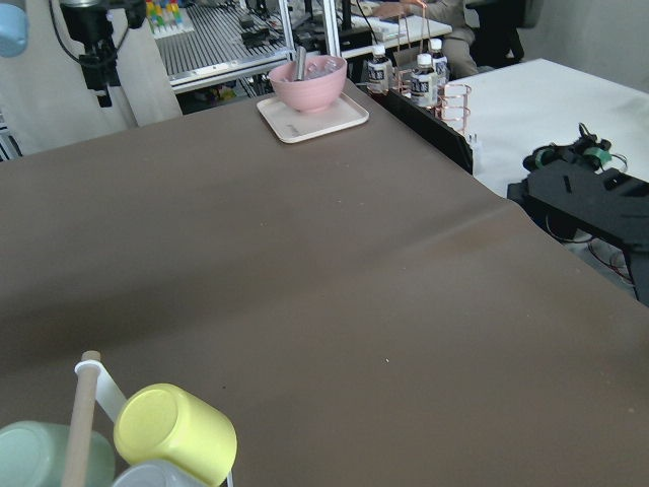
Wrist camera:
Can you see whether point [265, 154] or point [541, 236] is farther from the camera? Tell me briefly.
Point [265, 154] is farther.

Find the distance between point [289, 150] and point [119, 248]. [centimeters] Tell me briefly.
Just about 37 cm.

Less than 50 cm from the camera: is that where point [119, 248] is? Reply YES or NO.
NO

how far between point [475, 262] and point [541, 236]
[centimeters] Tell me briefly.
I'd say 10 cm.

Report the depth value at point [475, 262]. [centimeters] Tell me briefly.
Close to 61 cm.

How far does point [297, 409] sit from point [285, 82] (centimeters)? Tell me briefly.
That's roughly 72 cm.

